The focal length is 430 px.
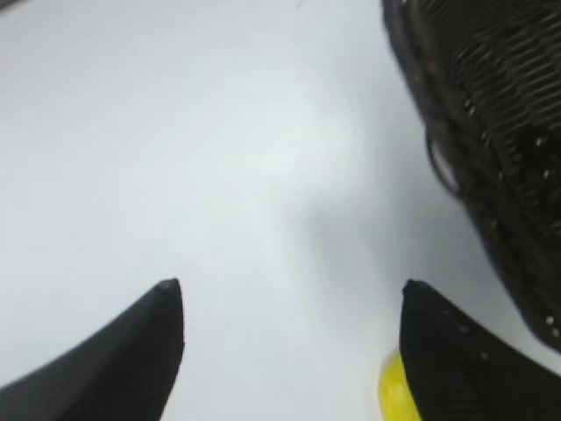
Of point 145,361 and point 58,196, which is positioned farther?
point 58,196

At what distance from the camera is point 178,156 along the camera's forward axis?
301mm

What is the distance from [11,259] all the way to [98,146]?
114mm

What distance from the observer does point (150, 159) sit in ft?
1.00

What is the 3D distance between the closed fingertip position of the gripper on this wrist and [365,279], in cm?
17.3

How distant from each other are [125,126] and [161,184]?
0.158 ft

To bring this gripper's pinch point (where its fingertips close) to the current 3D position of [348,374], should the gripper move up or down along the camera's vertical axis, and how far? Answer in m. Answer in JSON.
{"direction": "down", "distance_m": 0.086}

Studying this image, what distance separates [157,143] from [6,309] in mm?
180

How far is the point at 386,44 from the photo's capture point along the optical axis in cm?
26.8

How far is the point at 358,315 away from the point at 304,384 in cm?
6.3

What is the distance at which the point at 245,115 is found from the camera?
289 mm

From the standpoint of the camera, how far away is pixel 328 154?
0.28m

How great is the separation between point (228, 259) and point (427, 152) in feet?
0.49

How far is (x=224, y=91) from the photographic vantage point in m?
0.29

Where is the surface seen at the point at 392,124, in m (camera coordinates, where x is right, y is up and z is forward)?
(0.069, 0.047, 0.272)

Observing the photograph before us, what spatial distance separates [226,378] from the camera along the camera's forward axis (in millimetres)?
308

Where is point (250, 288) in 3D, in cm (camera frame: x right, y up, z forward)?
(-2.3, -6.3, 29.9)

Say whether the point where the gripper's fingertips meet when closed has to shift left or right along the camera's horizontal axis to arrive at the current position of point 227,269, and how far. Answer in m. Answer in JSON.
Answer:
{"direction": "left", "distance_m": 0.041}

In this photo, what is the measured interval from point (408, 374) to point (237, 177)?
0.20 metres

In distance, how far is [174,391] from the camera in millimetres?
316

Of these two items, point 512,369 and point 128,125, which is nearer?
point 512,369

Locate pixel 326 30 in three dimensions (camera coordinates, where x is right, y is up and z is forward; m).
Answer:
(0.028, 0.107, 0.275)

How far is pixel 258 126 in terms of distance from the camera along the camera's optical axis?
0.947ft

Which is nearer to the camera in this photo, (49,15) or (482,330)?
(482,330)

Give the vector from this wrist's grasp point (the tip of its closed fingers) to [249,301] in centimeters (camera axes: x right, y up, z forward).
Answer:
(-2.6, -3.9, 18.0)
